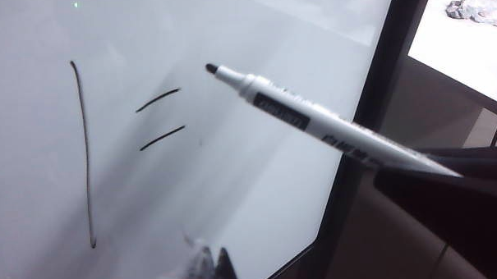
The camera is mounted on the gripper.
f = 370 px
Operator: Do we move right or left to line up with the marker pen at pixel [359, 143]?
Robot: Right
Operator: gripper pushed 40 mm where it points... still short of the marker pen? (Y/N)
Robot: Y
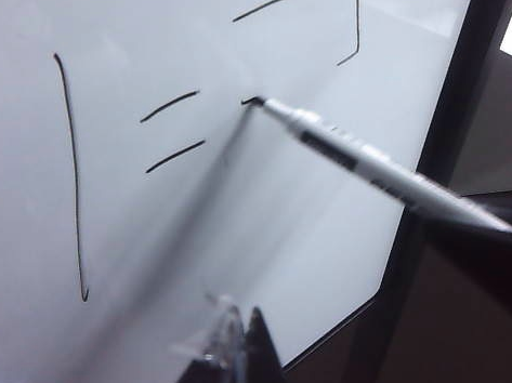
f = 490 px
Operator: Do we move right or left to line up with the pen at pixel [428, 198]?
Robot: Right
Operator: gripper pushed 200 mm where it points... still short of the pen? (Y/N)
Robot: N
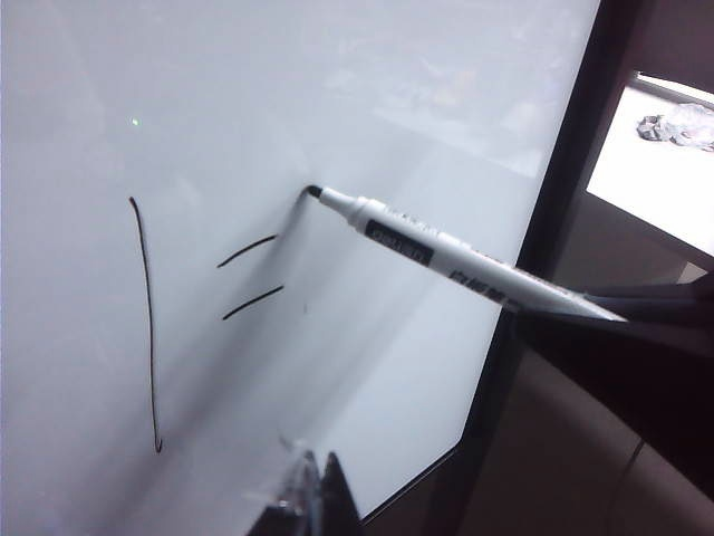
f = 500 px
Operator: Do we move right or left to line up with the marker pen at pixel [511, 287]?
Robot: Right
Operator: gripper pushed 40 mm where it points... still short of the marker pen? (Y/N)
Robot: Y
